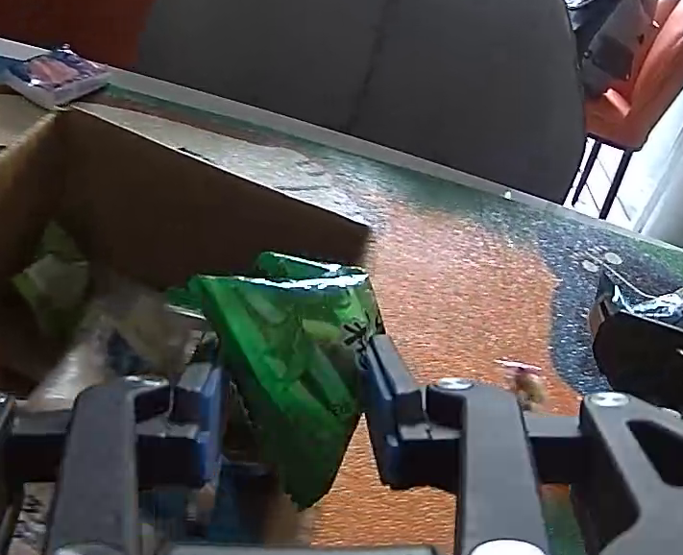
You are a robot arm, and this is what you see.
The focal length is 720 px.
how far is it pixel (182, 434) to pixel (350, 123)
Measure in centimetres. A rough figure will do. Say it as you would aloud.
seventy-one centimetres
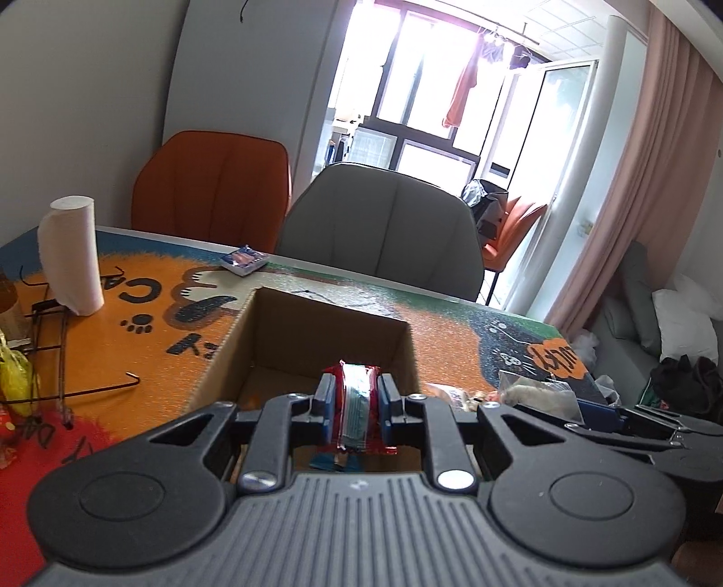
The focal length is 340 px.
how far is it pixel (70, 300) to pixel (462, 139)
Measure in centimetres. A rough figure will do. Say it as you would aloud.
three hundred forty centimetres
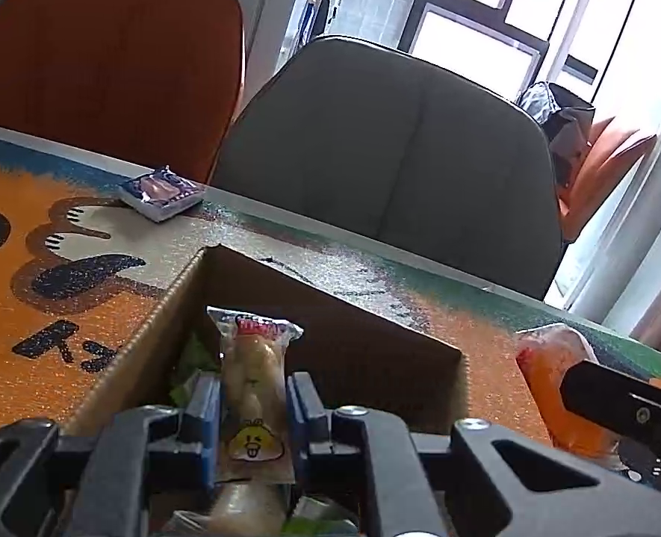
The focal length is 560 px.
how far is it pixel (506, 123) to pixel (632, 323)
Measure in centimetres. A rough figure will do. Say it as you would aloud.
one hundred sixty centimetres
